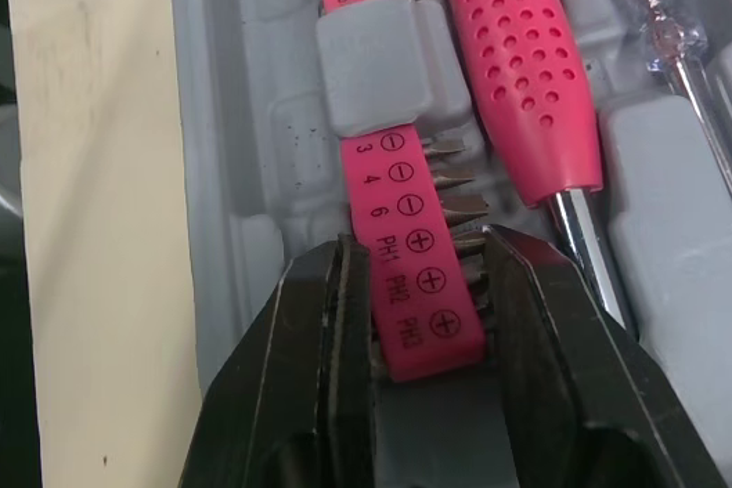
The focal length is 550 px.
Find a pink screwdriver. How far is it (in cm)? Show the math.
Pixel: (523, 58)
Endpoints: (476, 103), (584, 73)
Span in the image = √((584 - 476)² + (103 - 73)²) = 112 px
Physical span ≈ 2.1 cm
Distance from the camera = focal length · physical span / span in the image = 550 · 2.1 / 112 = 10.3 cm
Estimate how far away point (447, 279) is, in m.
0.099
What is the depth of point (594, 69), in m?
0.113
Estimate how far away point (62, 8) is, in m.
0.168
